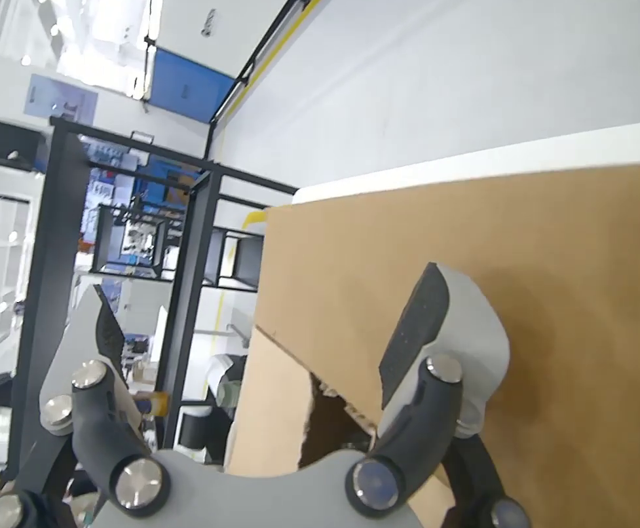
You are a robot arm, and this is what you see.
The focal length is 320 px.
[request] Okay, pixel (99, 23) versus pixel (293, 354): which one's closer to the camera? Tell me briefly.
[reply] That's pixel (293, 354).
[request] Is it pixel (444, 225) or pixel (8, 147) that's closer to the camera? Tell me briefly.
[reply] It looks like pixel (444, 225) is nearer.
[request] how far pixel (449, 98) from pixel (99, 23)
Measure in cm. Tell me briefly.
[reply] Straight line: 541.7cm.
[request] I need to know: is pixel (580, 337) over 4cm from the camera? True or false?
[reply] True
